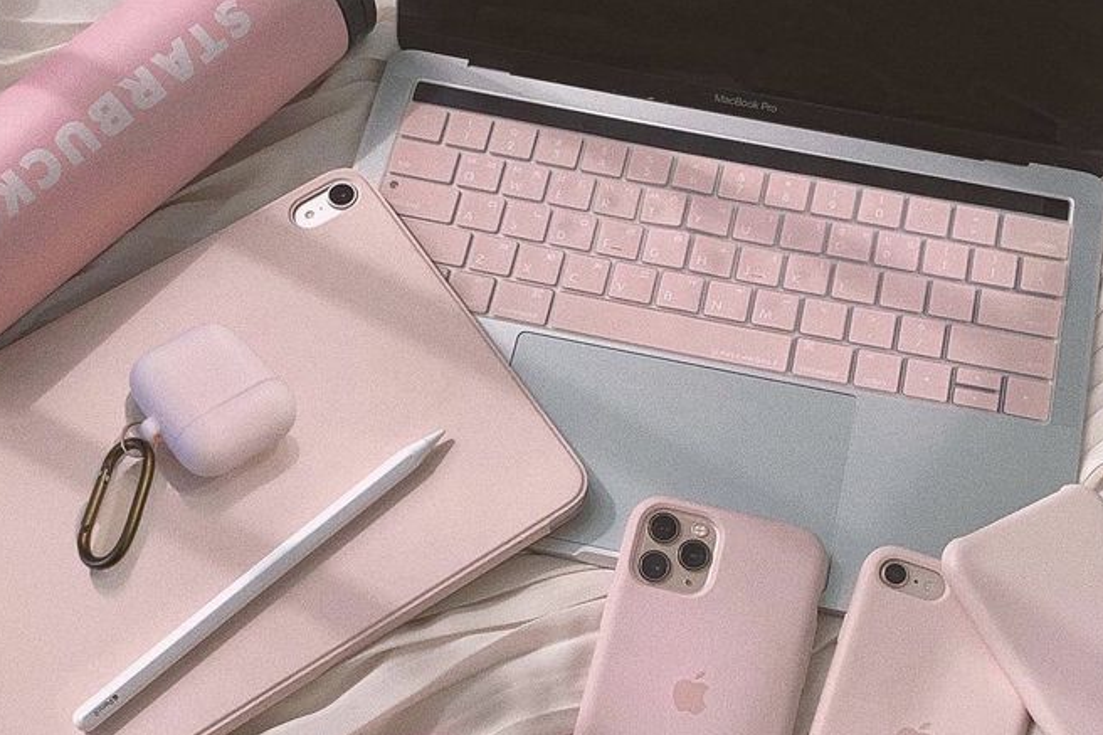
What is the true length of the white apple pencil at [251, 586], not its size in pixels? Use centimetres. Roughly 16.6 cm.
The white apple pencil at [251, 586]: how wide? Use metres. roughly 0.010 m
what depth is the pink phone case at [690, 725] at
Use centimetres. I'd say 80.4 cm.
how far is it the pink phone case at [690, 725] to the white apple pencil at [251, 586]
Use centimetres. Around 16.2 cm, point to point.
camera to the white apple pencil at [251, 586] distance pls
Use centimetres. Estimated at 80.9 cm.
